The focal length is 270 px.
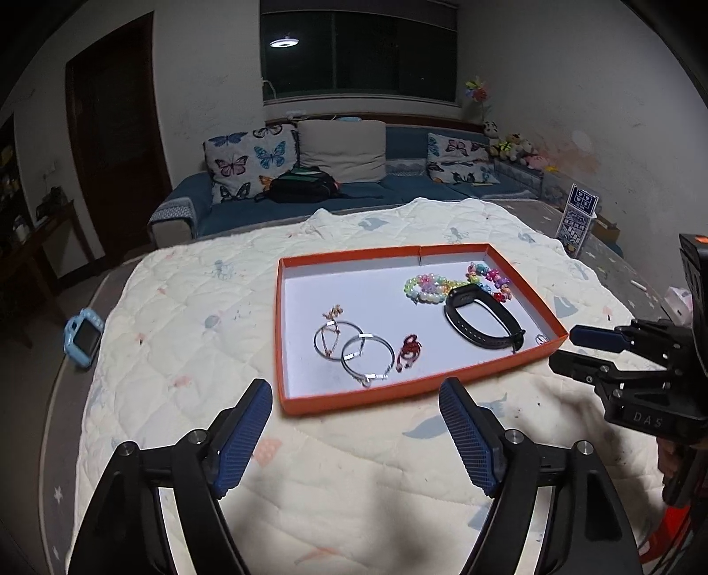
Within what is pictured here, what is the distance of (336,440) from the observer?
0.193 metres

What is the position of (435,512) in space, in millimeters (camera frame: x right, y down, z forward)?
(57, 146, 148)

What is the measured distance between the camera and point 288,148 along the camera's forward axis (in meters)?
1.511

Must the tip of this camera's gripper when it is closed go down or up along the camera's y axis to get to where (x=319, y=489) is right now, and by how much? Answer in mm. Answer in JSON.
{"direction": "down", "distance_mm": 96}

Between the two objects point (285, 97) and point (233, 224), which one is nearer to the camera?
point (233, 224)

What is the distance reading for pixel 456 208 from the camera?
508 mm

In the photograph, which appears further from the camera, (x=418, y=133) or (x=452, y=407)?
(x=418, y=133)

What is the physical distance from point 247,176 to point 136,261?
1.288 metres

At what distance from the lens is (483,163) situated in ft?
5.995

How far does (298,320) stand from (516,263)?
1.100 feet

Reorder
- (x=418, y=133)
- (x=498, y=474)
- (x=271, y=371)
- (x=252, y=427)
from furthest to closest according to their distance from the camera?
(x=418, y=133)
(x=271, y=371)
(x=252, y=427)
(x=498, y=474)

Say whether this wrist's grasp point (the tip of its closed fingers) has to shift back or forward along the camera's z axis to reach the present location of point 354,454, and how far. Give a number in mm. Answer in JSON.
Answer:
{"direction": "forward", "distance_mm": 54}

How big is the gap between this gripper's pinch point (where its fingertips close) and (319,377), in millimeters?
113

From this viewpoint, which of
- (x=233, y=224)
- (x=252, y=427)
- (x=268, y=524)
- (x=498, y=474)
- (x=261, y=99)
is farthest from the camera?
(x=261, y=99)

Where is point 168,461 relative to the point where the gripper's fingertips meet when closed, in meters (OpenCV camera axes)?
(-0.058, 0.013, -0.071)

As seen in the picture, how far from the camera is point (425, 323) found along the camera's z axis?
0.284 meters

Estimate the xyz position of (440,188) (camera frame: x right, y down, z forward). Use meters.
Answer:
(0.580, -0.804, 1.646)

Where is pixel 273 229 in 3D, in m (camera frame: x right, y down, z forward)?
(-0.142, -0.136, 0.450)

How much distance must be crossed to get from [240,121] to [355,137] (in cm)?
83.6

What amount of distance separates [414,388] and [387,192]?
1.531m

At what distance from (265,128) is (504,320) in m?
1.811

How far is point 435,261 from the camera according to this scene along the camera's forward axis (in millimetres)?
362

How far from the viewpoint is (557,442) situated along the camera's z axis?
6.77 inches

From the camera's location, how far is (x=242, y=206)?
140.0cm

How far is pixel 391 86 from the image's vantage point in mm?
2064

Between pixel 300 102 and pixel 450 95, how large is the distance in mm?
1686

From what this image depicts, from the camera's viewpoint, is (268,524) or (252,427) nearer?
(252,427)
